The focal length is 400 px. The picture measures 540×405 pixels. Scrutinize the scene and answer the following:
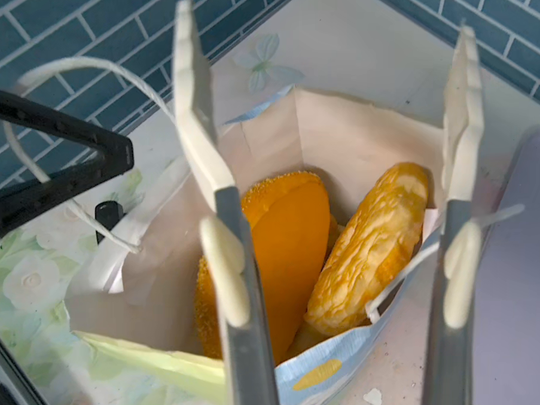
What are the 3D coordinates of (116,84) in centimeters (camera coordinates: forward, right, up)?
(64.9, -20.7, 15.1)

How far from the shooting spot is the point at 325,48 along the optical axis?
2.158 feet

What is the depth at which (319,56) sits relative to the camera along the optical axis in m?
0.651

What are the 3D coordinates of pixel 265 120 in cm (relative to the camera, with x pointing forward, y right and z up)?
(29.1, 0.0, 5.1)

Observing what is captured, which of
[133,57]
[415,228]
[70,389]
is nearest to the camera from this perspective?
[415,228]

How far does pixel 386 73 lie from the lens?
61.7 centimetres

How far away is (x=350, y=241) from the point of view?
0.276 m

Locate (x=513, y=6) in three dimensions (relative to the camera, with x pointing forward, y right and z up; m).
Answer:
(0.518, 0.326, 0.244)

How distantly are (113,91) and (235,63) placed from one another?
177 millimetres

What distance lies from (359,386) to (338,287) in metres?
0.221

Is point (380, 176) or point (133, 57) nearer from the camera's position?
point (380, 176)

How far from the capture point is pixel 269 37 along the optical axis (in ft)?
2.236

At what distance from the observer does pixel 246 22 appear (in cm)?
75.2

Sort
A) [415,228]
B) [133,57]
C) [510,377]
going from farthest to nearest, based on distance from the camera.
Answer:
[133,57] → [510,377] → [415,228]

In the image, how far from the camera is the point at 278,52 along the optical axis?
0.664 meters

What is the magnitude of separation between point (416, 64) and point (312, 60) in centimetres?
15.9

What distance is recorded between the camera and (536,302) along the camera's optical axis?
42.9 cm

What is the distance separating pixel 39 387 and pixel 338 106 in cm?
46.2

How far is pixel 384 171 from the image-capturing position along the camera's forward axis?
29.3 cm

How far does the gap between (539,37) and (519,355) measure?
393mm

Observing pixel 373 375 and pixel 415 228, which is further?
pixel 373 375

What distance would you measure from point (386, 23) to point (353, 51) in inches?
2.81

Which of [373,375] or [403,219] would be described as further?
[373,375]
